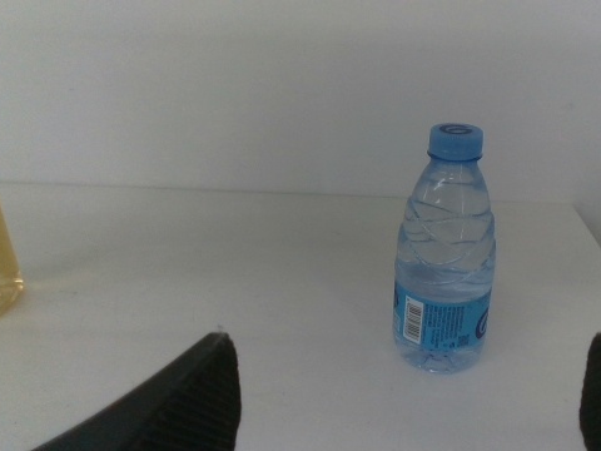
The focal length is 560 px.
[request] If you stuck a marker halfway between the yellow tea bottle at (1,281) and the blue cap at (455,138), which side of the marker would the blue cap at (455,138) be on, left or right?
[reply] right
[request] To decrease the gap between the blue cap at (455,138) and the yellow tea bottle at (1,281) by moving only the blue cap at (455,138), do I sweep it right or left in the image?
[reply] left
